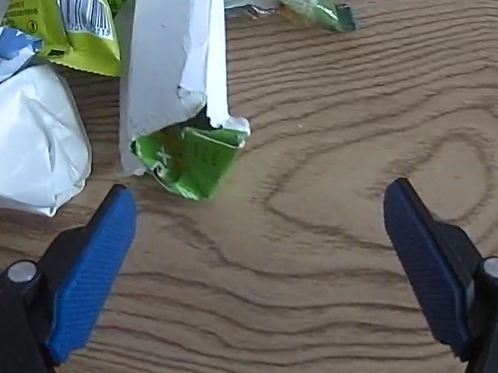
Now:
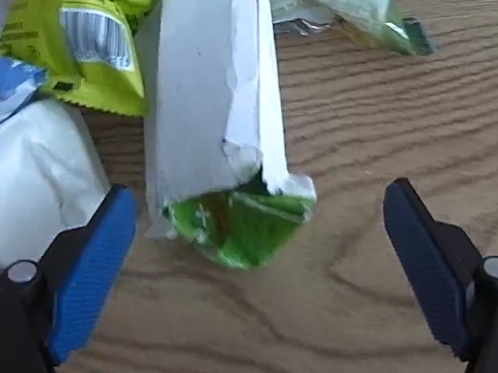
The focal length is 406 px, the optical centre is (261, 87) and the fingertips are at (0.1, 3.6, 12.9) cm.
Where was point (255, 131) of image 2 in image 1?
[202, 80]
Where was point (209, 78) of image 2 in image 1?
[170, 44]
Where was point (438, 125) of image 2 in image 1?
[361, 88]
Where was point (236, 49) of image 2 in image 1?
[192, 22]
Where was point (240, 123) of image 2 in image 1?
[192, 75]
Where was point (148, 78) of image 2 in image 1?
[124, 47]
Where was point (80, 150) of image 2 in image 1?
[67, 106]
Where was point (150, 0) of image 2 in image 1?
out of view
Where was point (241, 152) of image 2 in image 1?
[191, 95]
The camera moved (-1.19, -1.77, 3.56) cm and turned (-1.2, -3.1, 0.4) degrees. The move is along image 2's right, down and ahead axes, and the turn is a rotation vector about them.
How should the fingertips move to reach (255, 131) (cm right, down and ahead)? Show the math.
Same point in image 1: (202, 80)
Lens distortion: small
With the camera's turn undone = (202, 80) rotated by (1.2, 3.1, -0.4) degrees = (224, 72)
Parallax in y = 72 - 131 = -59 px
Pixels from centre = 72 - 87 = -15 px
Depth = (focal length · move down - pixels from centre · move ahead) / parallax = (406 · (-1.77) - (-15) · 3.56) / (-59) = (-718.62 - (-53.4)) / (-59) = -665.22 / (-59) = 11.3 cm
Right of the camera = (x - centre x) · depth / focal length = (255 - 261) · 11.3 / 406 = -0.2 cm
Down from the camera = (y - centre y) · depth / focal length = (131 - 87) · 11.3 / 406 = 1.2 cm
From the fingertips = (right, down, depth) - fingertips = (-0.2, 1.2, 11.3) - (0.1, 3.6, 12.9) = (-0.3, -2.4, -1.6) cm
Between the fingers? no
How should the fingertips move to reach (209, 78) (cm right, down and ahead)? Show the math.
Same point in image 1: (170, 44)
Lens distortion: small
With the camera's turn undone = (170, 44) rotated by (1.2, 3.1, -0.4) degrees = (192, 36)
Parallax in y = 36 - 78 = -42 px
Pixels from centre = 36 - 87 = -51 px
Depth = (focal length · move down - pixels from centre · move ahead) / parallax = (406 · (-1.77) - (-51) · 3.56) / (-42) = (-718.62 - (-181.56)) / (-42) = -537.06 / (-42) = 12.8 cm
Right of the camera = (x - centre x) · depth / focal length = (209 - 261) · 12.8 / 406 = -1.6 cm
Down from the camera = (y - centre y) · depth / focal length = (78 - 87) · 12.8 / 406 = -0.3 cm
From the fingertips = (right, down, depth) - fingertips = (-1.6, -0.3, 12.8) - (0.1, 3.6, 12.9) = (-1.7, -3.9, -0.1) cm
Between the fingers? no
